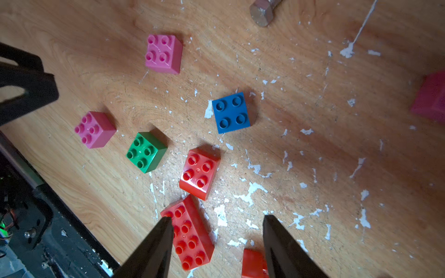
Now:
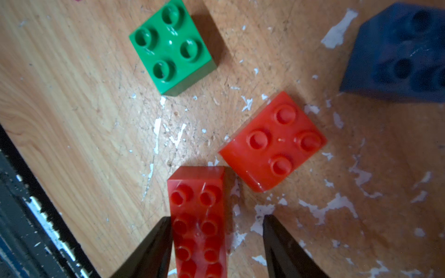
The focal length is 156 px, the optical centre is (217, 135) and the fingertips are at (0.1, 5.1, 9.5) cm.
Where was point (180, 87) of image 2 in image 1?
[153, 166]
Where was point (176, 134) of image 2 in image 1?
[162, 187]
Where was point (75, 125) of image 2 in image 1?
[115, 205]
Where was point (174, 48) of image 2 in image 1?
[142, 153]
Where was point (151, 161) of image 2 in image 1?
[155, 207]
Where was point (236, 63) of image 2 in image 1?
[175, 142]
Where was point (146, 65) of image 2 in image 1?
[134, 164]
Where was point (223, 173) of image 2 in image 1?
[190, 199]
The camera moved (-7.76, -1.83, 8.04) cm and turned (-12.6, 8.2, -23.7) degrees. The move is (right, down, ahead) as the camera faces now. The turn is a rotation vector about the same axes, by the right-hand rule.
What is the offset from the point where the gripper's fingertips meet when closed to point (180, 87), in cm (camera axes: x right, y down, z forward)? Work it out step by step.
Match in image 1: (153, 166)
Lens distortion: small
With the camera's turn undone = (153, 166) rotated by (12.6, -8.2, 23.7) degrees = (125, 98)
Shift in x = 125 - 180 = -55 px
Pixels from centre = 125 - 217 = -92 px
Depth = (focal length * move right - pixels from centre * move ahead) / shift = (156 * (-7.76) - (-92) * 8.04) / (-55) = (-1210.56 - (-739.68)) / (-55) = -470.88 / (-55) = 8.6 cm
Right of the camera = (x - centre x) * depth / focal length = (180 - 217) * 8.6 / 156 = -2.0 cm
Down from the camera = (y - centre y) * depth / focal length = (87 - 135) * 8.6 / 156 = -2.6 cm
Offset = (right, down, depth) - fingertips = (-2.0, -2.6, 8.6) - (0.1, 5.1, 9.5) = (-2.1, -7.7, -0.9) cm
Between the fingers? no
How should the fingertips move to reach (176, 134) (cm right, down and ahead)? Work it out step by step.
Match in image 1: (162, 187)
Lens distortion: small
With the camera's turn undone = (162, 187) rotated by (12.6, -8.2, 23.7) degrees = (128, 122)
Shift in x = 128 - 176 = -48 px
Pixels from centre = 128 - 217 = -89 px
Depth = (focal length * move right - pixels from centre * move ahead) / shift = (156 * (-7.76) - (-89) * 8.04) / (-48) = (-1210.56 - (-715.56)) / (-48) = -495 / (-48) = 10.3 cm
Right of the camera = (x - centre x) * depth / focal length = (176 - 217) * 10.3 / 156 = -2.7 cm
Down from the camera = (y - centre y) * depth / focal length = (134 - 135) * 10.3 / 156 = -0.1 cm
Offset = (right, down, depth) - fingertips = (-2.7, -0.1, 10.3) - (0.1, 5.1, 9.5) = (-2.8, -5.2, 0.8) cm
Between the fingers? no
